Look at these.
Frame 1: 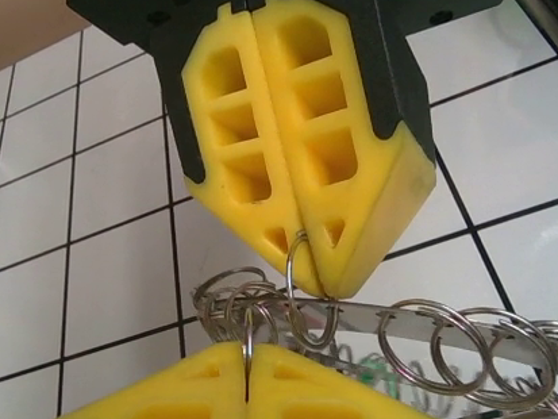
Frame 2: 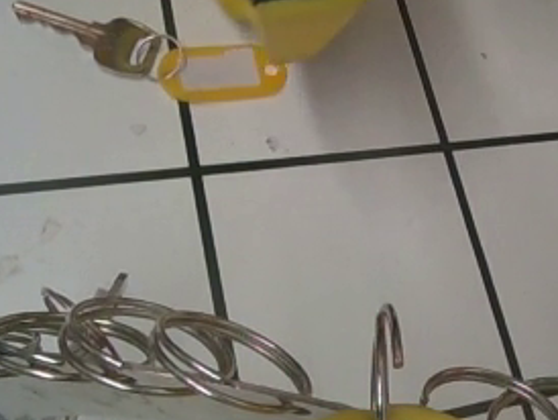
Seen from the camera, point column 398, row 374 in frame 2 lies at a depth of 27.5 cm.
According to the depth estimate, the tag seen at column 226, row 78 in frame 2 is 30.5 cm from the camera.
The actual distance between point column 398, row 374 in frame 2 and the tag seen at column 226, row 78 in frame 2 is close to 12.5 cm.
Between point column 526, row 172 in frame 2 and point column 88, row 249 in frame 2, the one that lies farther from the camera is point column 526, row 172 in frame 2.
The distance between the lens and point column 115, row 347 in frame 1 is 37.9 cm.
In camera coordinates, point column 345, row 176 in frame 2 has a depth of 30.0 cm.
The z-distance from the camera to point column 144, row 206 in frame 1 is 43.4 cm.
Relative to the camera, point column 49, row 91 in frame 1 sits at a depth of 56.7 cm.
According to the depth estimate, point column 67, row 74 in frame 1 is 57.0 cm from the camera.
